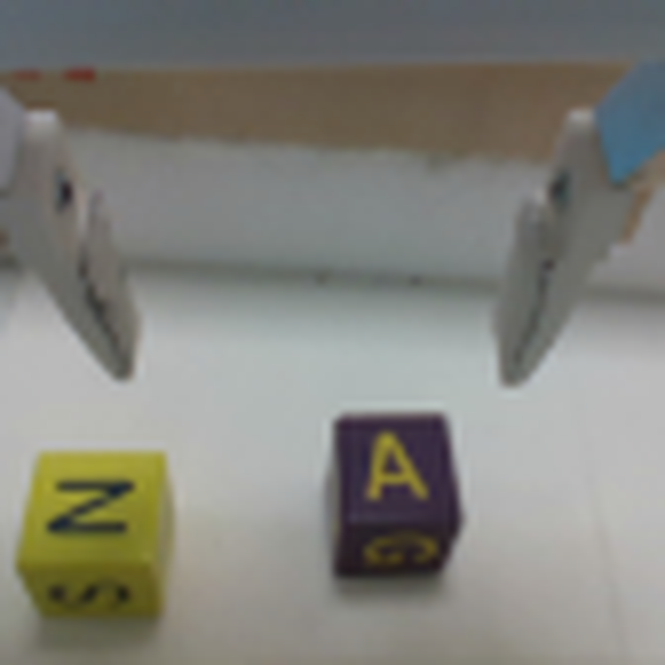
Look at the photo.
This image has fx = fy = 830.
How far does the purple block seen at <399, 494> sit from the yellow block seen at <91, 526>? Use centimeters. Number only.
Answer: 8.5
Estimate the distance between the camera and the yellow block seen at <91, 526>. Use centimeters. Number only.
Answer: 22.4
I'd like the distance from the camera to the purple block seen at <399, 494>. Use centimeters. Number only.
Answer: 23.8
